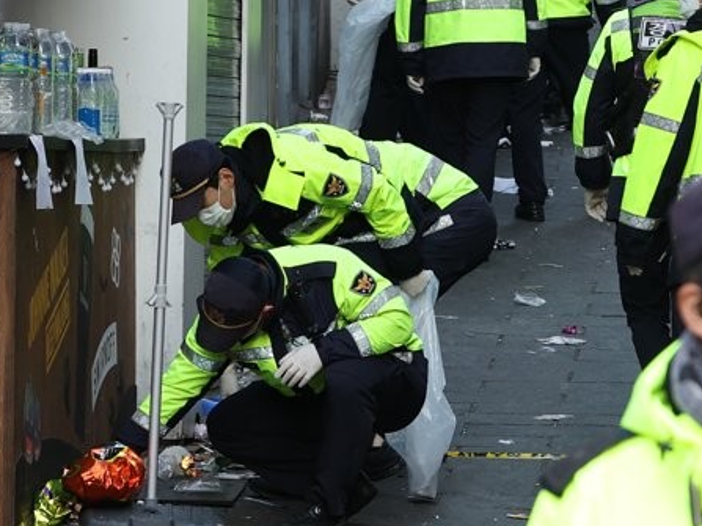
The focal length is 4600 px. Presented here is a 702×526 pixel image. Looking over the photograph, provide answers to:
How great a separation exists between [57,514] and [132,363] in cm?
323

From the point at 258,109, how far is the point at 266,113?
1.64 feet

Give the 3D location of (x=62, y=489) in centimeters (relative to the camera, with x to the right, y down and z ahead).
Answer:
(-108, 84, 1712)

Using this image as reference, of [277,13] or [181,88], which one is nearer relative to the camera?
[181,88]

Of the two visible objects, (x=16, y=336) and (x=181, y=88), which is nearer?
(x=16, y=336)

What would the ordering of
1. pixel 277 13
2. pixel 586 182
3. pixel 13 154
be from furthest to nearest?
pixel 277 13, pixel 586 182, pixel 13 154

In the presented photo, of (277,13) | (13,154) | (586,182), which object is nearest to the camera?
(13,154)

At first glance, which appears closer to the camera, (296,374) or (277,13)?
(296,374)

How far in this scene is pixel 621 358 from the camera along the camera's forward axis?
2214cm

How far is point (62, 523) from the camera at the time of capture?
55.7 ft

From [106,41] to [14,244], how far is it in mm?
3876

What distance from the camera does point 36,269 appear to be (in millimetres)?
16672

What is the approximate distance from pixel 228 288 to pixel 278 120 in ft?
32.8

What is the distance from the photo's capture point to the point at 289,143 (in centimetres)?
1729

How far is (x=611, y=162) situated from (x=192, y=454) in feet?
7.06

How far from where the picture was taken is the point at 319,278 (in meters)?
16.6

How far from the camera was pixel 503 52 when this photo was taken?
24.4 metres

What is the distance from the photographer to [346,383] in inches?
656

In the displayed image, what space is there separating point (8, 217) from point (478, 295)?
8.62 m

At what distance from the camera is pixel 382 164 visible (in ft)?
60.9

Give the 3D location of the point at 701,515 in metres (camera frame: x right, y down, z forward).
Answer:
(0.44, 0.31, 5.71)

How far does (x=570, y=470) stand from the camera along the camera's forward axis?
19.3ft

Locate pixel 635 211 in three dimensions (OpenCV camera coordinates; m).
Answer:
(1.06, -0.19, 17.10)
